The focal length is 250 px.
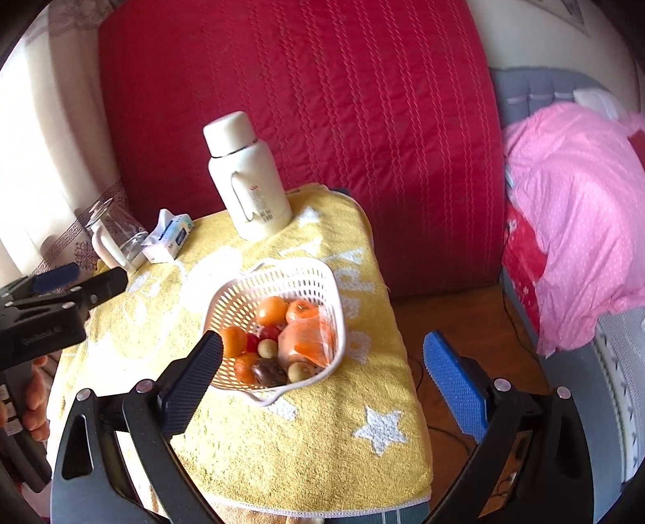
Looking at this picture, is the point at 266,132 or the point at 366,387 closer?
the point at 366,387

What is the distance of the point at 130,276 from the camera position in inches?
20.23

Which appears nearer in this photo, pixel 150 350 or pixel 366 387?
pixel 366 387

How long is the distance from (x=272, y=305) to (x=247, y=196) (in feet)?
0.709

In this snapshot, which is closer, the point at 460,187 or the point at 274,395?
the point at 274,395

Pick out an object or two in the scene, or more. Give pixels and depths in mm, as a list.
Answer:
- orange plastic bag [308,338]: 251 mm
- basket [283,265]: 317 mm

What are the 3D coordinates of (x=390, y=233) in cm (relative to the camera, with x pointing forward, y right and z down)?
(98.1, 27.3, -11.4)

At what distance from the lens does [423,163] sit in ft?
2.747

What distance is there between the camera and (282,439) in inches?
8.69

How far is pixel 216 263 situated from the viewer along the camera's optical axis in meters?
0.461

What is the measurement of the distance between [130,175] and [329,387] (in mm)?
1302

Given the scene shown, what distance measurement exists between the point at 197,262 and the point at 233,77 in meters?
0.751

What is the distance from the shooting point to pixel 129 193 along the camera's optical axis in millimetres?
973

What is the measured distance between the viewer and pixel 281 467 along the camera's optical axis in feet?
0.640

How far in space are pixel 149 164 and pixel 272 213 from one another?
2.951 feet

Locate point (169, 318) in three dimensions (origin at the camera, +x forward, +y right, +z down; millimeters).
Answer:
(385, -276, 103)

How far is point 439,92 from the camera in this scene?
70.6 cm

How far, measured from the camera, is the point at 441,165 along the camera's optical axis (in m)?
0.828
